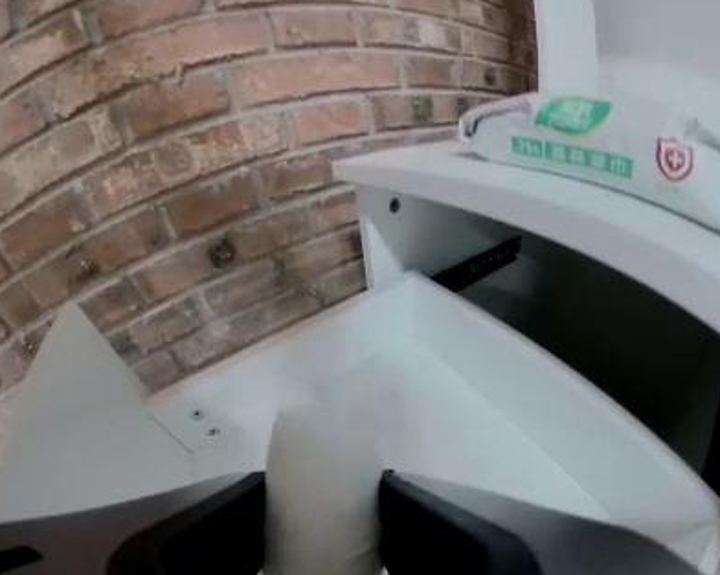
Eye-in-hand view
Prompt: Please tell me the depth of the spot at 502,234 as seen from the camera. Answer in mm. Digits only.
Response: 409

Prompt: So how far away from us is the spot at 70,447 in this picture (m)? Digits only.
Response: 0.089

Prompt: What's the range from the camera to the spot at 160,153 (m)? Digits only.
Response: 0.248

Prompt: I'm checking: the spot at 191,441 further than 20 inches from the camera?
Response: No.

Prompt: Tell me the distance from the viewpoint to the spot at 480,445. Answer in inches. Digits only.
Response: 8.4

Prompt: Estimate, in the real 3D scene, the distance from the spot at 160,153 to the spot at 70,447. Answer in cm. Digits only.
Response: 28.9

